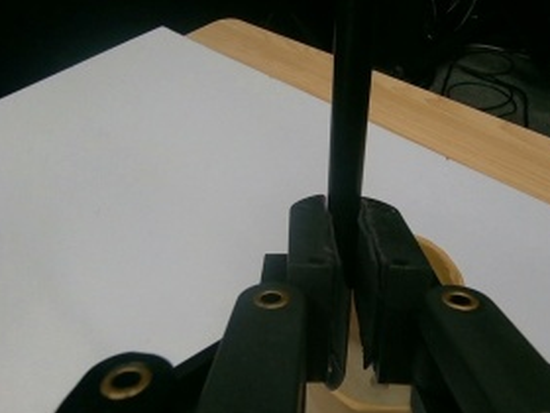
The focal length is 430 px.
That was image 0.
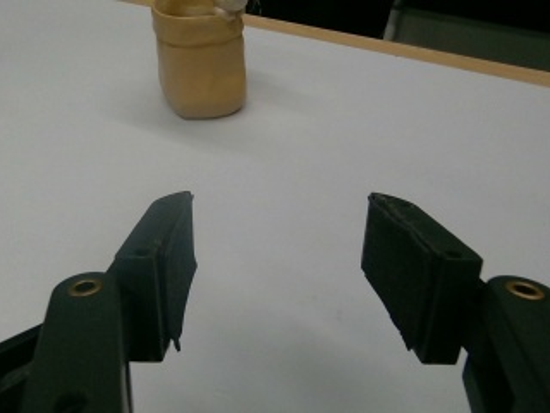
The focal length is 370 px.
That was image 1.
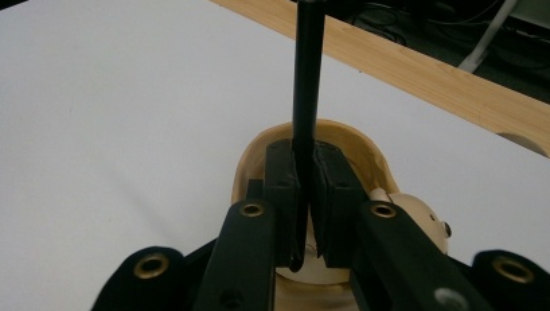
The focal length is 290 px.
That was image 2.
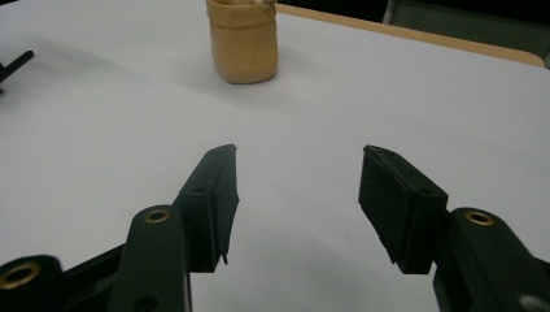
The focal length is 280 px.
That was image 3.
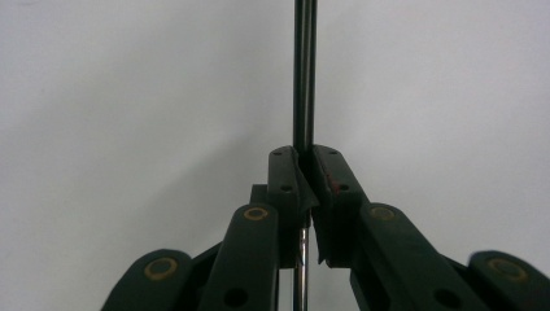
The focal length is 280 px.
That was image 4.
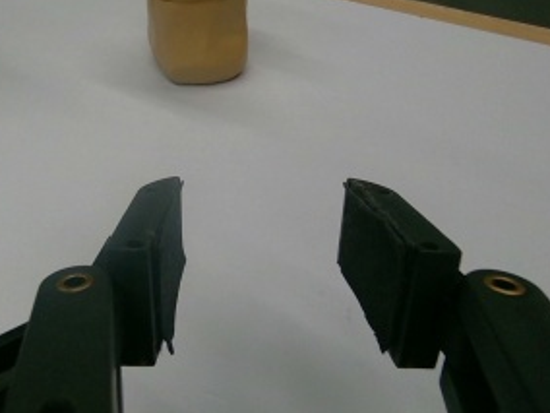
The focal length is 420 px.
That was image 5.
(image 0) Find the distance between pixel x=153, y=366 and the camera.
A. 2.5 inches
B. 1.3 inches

A. 2.5 inches

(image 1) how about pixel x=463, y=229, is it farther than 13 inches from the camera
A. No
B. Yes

A. No

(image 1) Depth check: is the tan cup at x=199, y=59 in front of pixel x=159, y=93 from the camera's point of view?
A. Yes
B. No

A. Yes

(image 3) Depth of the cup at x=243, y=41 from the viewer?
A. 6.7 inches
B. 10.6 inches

B. 10.6 inches

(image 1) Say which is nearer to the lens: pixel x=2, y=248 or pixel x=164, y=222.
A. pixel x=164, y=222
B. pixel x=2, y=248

A. pixel x=164, y=222

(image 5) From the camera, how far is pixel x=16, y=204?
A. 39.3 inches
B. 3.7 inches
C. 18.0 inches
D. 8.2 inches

D. 8.2 inches

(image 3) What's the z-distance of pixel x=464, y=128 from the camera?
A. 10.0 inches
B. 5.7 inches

A. 10.0 inches

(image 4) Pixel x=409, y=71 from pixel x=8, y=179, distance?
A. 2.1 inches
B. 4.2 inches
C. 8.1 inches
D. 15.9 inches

C. 8.1 inches

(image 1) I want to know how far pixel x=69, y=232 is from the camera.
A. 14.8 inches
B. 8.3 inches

B. 8.3 inches

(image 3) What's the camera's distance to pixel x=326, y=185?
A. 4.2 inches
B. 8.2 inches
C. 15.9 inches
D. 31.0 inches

B. 8.2 inches

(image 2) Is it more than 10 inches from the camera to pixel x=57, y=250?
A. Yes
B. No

B. No

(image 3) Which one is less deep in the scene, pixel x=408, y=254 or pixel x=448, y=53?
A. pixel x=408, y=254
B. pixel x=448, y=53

A. pixel x=408, y=254

